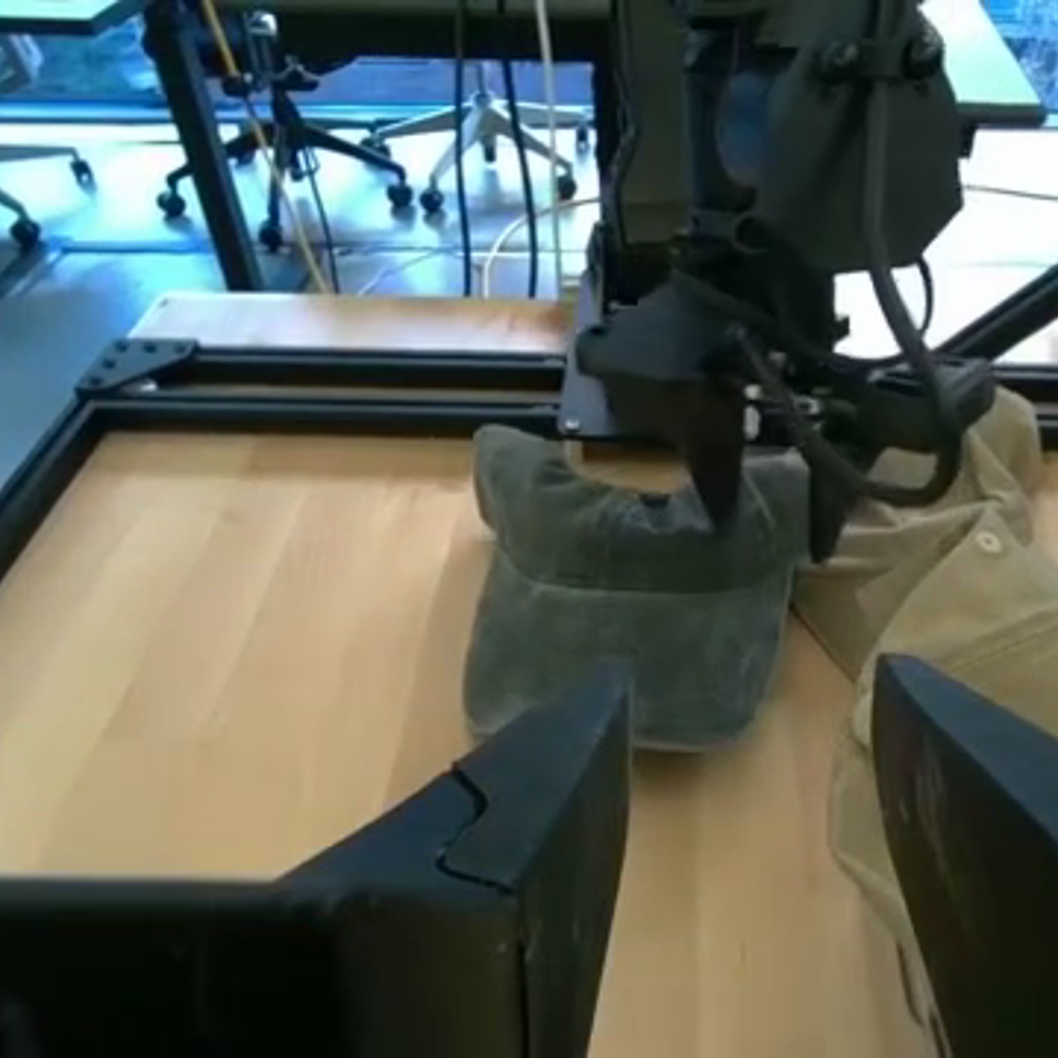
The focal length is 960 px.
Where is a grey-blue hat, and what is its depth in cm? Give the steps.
Pixel: (627, 601)
Opposite edges: (486, 581), (788, 605)
Apparent span = sqrt((788 - 486)^2 + (605 - 581)^2) = 303 px
True span ≈ 15.0 cm
Depth = focal length * true span / apparent span = 960 * 15.0 / 303 = 47.5 cm
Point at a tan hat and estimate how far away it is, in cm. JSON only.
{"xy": [991, 592], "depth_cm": 31.1}
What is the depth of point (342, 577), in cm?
52.8
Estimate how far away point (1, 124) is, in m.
3.10
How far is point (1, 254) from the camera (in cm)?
253.7
